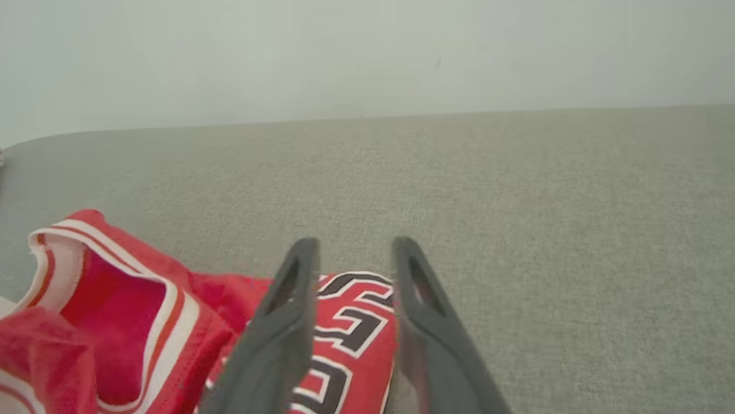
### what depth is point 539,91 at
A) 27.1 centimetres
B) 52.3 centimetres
B

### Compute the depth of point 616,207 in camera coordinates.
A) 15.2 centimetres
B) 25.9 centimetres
B

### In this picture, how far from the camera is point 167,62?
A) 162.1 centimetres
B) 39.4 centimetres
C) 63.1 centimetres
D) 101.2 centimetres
C

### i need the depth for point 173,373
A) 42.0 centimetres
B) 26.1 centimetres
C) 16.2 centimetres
C

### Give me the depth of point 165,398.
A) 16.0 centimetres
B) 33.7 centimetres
A

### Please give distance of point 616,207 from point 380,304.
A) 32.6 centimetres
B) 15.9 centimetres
B

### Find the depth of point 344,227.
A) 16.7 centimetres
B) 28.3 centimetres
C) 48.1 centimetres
B

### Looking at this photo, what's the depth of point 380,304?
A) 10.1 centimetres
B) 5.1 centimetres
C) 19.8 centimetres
C

